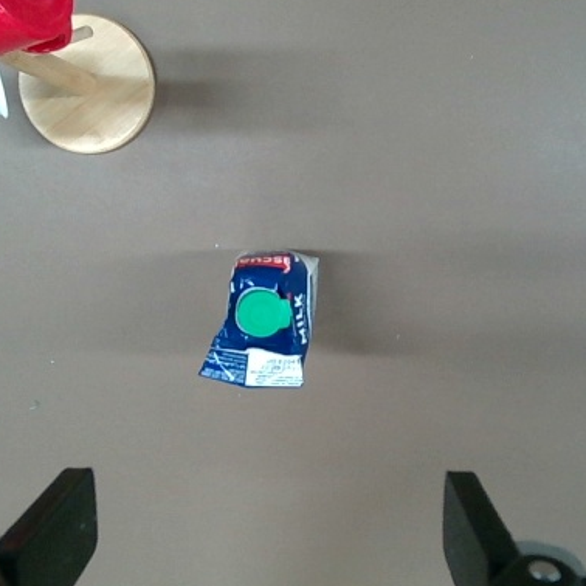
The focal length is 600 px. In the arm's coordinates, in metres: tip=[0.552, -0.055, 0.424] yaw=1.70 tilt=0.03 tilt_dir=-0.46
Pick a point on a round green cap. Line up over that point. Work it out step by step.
Round green cap: pixel (262, 312)
Spot straight below the gripper: (299, 329)
Offset right in the image ≈ -0.023 m
Offset up in the image ≈ 0.015 m
Image right, in the arm's axes = (cos(yaw), sin(yaw)) = (cos(1.70), sin(1.70)) = (-0.129, 0.992)
Image up, in the arm's axes = (-sin(yaw), cos(yaw)) = (-0.992, -0.129)
Move = offset right · image right + offset up · image up = -0.023 · (-0.129, 0.992) + 0.015 · (-0.992, -0.129) = (-0.012, -0.025) m
Goal = tip + move = (0.552, -0.055) + (-0.012, -0.025) = (0.540, -0.080) m
Distance to move = √((-0.012)² + (-0.025)²) = 0.028 m
Lined up already (within 0.02 m)? 0.028 ≥ 0.02, so no
